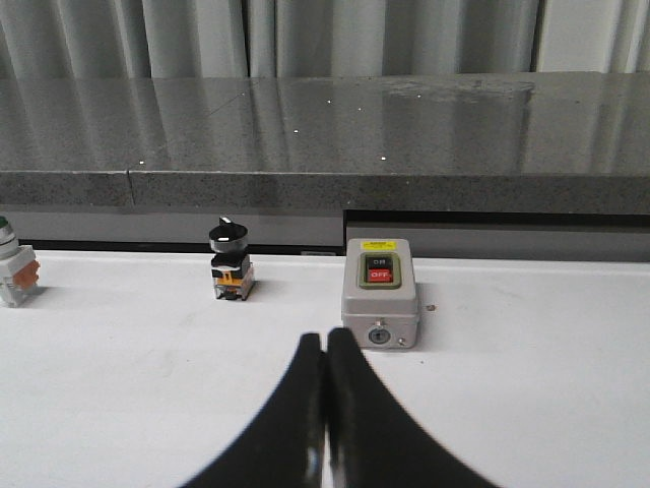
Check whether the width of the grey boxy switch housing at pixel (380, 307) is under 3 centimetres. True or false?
False.
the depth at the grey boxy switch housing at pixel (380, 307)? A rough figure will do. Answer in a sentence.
The scene depth at the grey boxy switch housing at pixel (380, 307) is 38 centimetres.
